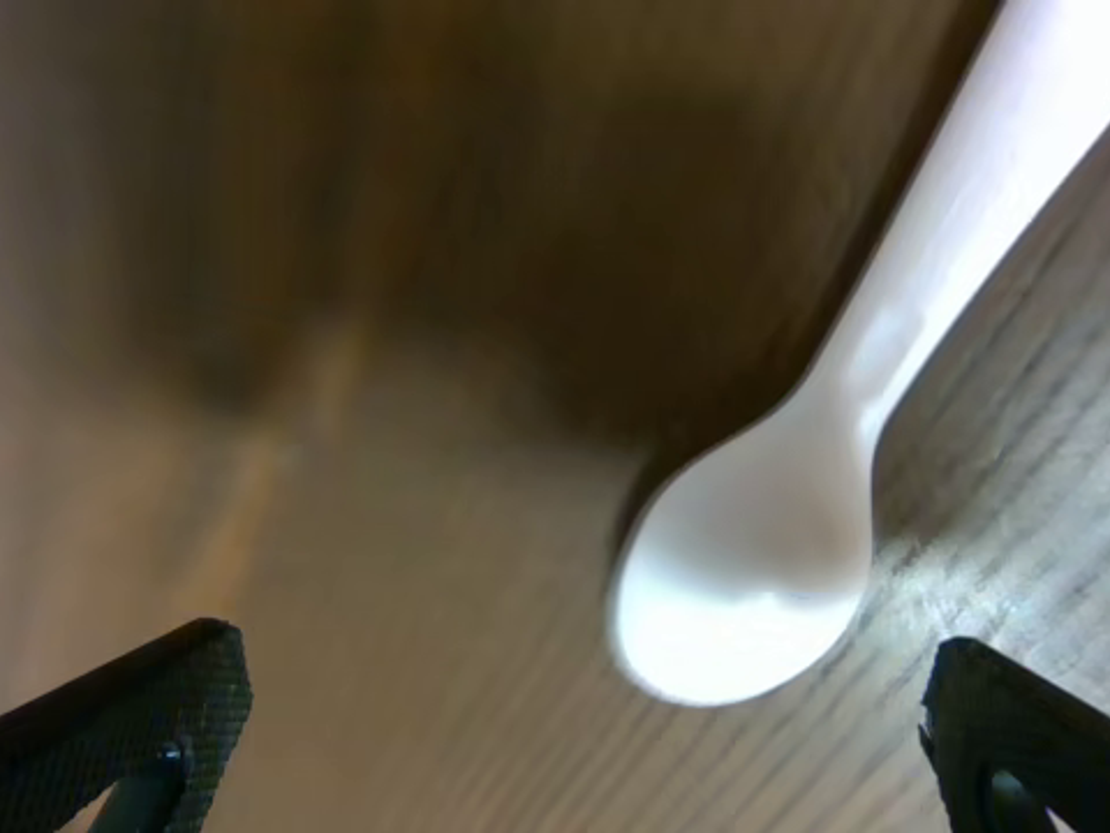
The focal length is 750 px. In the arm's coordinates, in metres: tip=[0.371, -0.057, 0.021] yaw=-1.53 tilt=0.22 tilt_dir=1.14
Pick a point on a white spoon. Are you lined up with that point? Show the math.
White spoon: pixel (743, 575)
Where the gripper would land: (612, 585)
Offset right in the image: about 0.019 m
Offset up in the image: about 0.005 m
Image right, in the arm's axes = (cos(yaw), sin(yaw)) = (cos(-1.53), sin(-1.53)) = (0.041, -0.999)
Image up, in the arm's axes = (-sin(yaw), cos(yaw)) = (0.999, 0.041)
Move = offset right * image right + offset up * image up = 0.019 * (0.041, -0.999) + 0.005 * (0.999, 0.041) = (0.006, -0.019) m
Goal = tip + move = (0.371, -0.057) + (0.006, -0.019) = (0.377, -0.076) m
Length of the move = sqrt(0.006^2 + (-0.019)^2) = 0.01992 m
Lined up (within 0.02 m)? 0.01992 < 0.02, so yes
